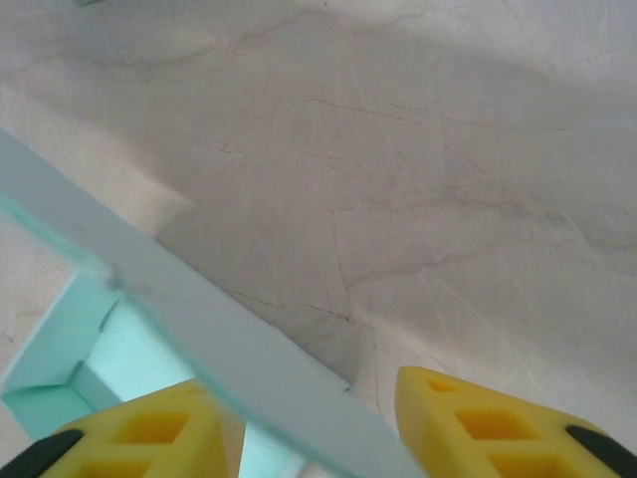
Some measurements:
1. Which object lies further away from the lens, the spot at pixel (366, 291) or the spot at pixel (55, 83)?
The spot at pixel (55, 83) is the farther one.
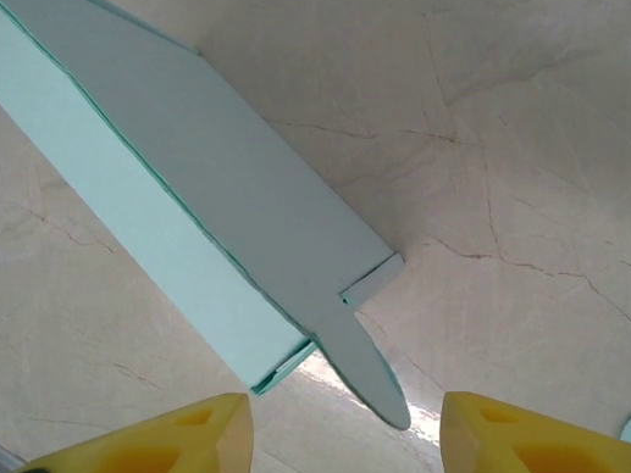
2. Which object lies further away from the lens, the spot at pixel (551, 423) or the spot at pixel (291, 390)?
The spot at pixel (291, 390) is the farther one.
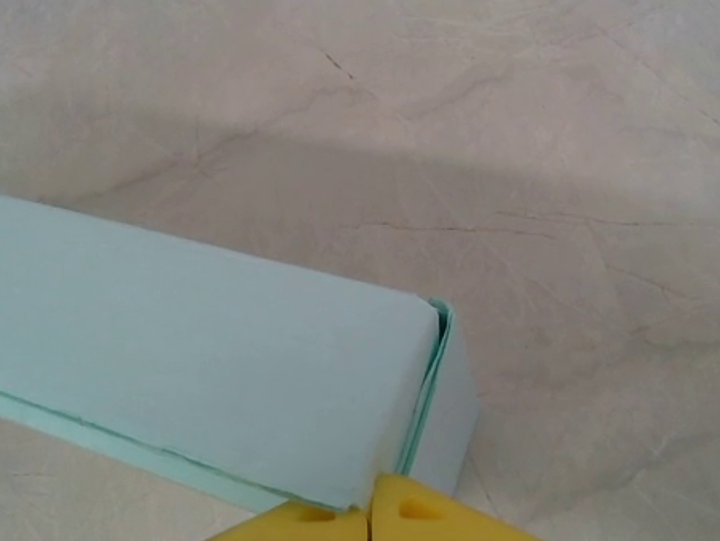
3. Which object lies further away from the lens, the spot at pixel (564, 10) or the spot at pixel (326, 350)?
The spot at pixel (564, 10) is the farther one.
